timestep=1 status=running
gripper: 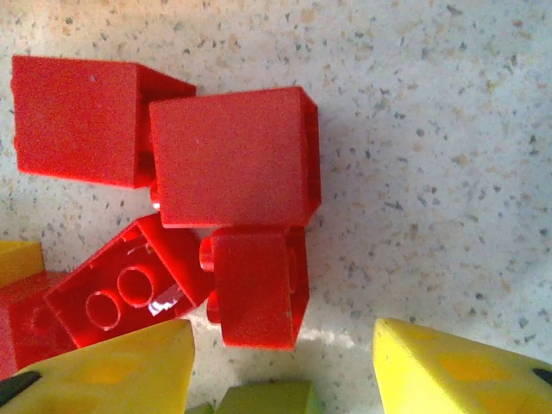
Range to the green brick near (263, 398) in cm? 11.3
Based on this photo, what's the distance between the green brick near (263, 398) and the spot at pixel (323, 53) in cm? 11.2
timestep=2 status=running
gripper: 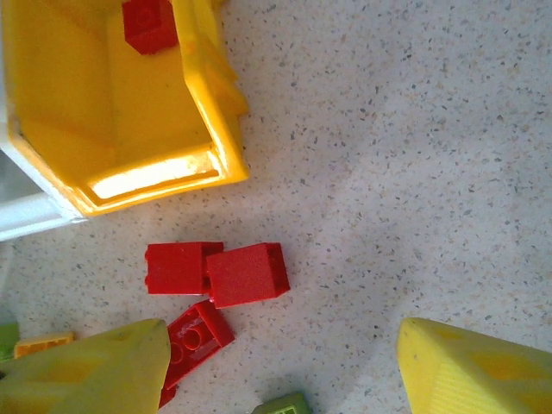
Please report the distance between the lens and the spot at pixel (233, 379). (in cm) 22.1
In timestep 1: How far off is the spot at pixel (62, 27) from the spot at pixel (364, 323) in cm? 14.7
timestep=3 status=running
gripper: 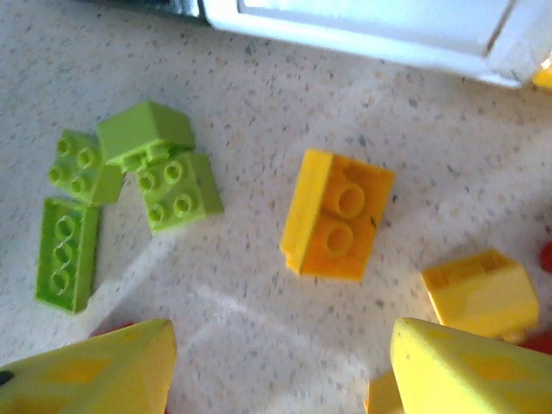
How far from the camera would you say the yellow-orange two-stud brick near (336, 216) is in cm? 13.3
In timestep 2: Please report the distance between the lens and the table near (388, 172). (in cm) 20.7
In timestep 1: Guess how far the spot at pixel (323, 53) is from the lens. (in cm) 10.1
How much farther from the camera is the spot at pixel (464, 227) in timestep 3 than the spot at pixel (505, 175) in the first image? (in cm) 4.7
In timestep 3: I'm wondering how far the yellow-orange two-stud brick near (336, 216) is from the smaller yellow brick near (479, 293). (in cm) 5.6
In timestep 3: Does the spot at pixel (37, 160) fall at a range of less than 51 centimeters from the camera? yes
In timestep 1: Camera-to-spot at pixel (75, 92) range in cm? 8.6
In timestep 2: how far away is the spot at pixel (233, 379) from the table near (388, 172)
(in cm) 16.7
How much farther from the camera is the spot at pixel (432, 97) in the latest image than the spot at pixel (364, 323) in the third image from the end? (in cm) 3.1
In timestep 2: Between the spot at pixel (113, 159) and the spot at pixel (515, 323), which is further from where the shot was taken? spot at pixel (113, 159)
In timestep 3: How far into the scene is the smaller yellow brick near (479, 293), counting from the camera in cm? 11.4
